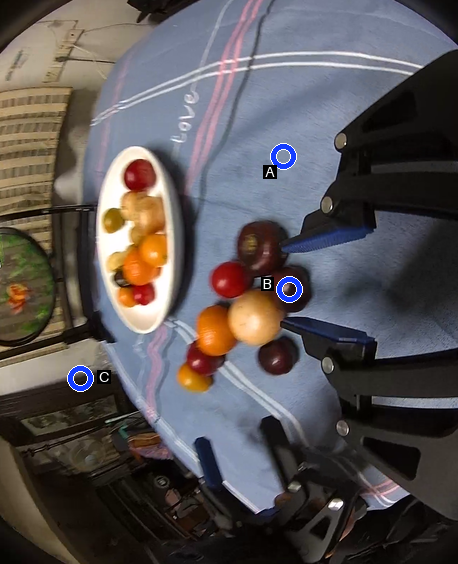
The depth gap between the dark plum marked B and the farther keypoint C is 44.3 inches.
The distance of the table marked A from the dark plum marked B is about 3.7 inches.
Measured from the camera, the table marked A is 5.3 inches away.
